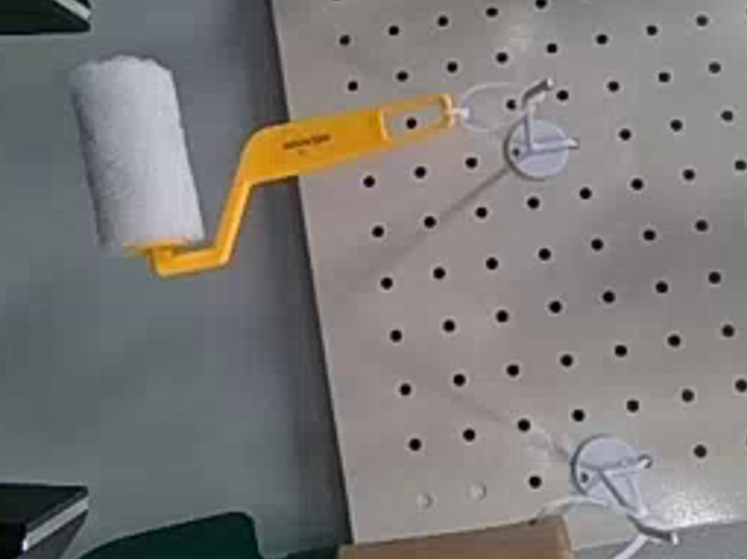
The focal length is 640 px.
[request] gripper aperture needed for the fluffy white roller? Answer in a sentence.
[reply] The fluffy white roller measures 1.5 inches across.
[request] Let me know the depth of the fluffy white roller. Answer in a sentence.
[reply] The picture puts the fluffy white roller at a depth of 9.9 inches.
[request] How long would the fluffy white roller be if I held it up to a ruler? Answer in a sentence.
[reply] Lengthwise, the fluffy white roller comes in at around 3.0 inches.
